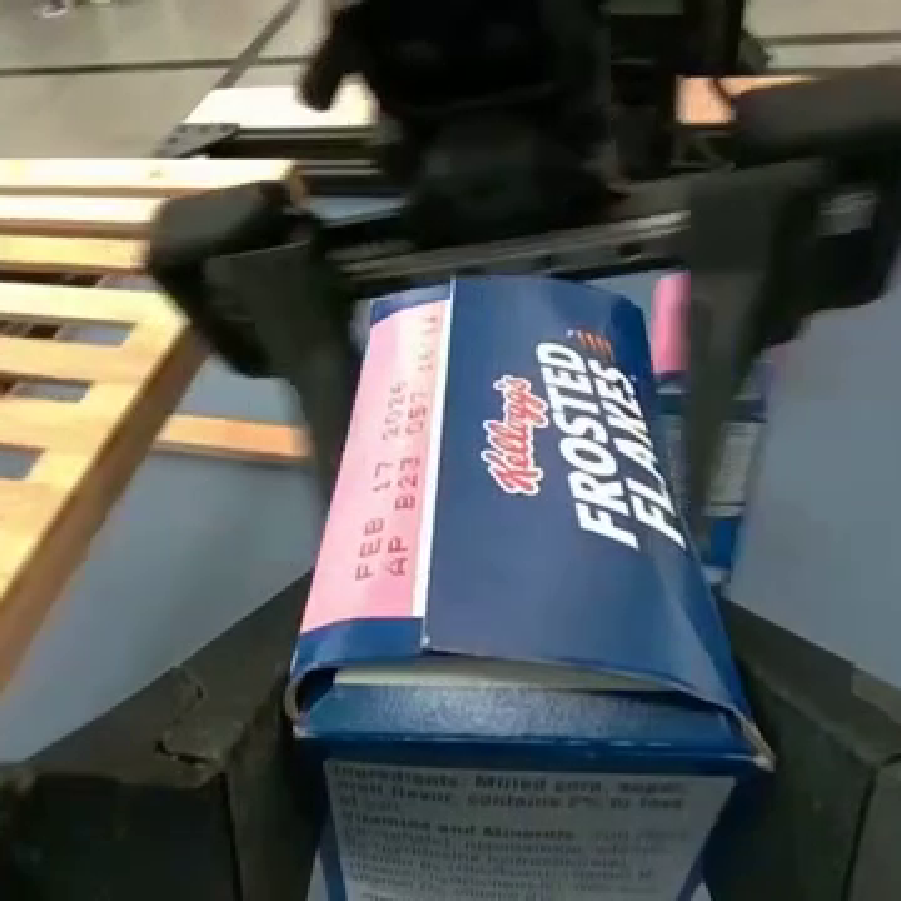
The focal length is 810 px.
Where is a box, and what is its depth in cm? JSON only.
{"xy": [519, 712], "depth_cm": 7.1}
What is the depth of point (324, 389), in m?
0.188
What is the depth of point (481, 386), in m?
0.094
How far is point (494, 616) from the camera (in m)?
0.073
